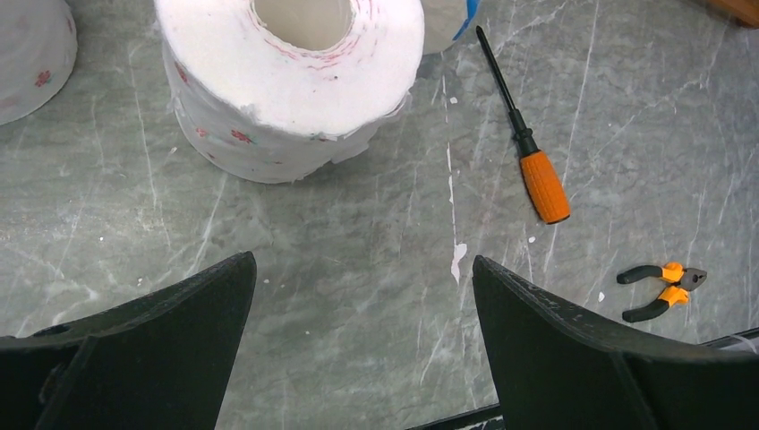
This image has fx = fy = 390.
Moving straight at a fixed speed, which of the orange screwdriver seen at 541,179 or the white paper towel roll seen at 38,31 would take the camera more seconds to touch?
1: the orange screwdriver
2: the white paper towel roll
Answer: 1
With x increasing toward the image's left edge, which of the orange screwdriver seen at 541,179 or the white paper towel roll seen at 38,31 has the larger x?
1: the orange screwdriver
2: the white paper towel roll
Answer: 2
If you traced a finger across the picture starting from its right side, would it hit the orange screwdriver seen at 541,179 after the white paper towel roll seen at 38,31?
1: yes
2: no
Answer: 2
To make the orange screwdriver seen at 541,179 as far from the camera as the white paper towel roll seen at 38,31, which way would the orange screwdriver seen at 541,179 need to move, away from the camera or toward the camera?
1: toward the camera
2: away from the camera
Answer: 1
